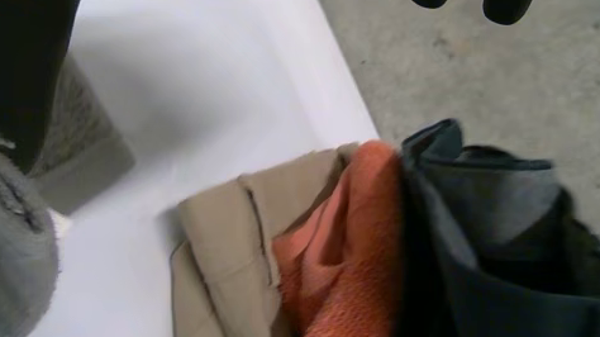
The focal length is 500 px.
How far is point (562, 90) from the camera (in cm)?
51.4
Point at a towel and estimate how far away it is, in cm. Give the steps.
Pixel: (339, 260)
Edges: (282, 302), (398, 302)
Size in pixels = 398 - 282 = 116 px
Actual size ≈ 5.1 cm
Depth = focal length × actual size / size in pixels = 500 × 5.1 / 116 = 22.0 cm
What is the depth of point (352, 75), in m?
0.588
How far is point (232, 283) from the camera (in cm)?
21.4
